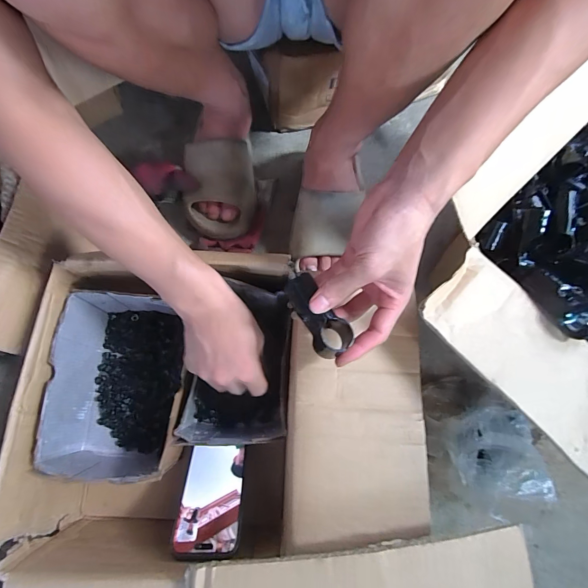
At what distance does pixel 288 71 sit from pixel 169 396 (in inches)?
19.26

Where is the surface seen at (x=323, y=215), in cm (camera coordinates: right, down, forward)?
(3.9, -10.7, 47.7)

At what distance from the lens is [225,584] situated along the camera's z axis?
0.274 meters

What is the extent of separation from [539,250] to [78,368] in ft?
1.879

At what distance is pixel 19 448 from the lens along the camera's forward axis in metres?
0.343

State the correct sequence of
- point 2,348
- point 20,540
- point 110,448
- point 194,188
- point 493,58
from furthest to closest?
1. point 194,188
2. point 110,448
3. point 2,348
4. point 20,540
5. point 493,58

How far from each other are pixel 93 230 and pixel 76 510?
0.369 m

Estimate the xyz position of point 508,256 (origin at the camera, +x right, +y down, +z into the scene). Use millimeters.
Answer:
(250, -42, 418)

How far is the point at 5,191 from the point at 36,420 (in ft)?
0.952

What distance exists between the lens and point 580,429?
1.035 feet

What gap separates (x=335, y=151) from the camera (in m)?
0.458

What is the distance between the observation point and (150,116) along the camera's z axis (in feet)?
2.083

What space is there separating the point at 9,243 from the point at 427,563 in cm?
55.9

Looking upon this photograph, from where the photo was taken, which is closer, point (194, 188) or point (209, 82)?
point (209, 82)

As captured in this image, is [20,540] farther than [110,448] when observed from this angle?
No

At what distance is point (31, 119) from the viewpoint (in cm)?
25.8

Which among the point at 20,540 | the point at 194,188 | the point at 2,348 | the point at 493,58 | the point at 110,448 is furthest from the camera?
the point at 194,188

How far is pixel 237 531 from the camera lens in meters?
0.343

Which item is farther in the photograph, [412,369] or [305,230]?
[305,230]

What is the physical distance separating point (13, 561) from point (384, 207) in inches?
19.08

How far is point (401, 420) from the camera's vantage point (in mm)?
355

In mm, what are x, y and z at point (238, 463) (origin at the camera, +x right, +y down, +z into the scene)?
(-71, 213, 409)

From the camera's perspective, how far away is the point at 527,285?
39.7cm
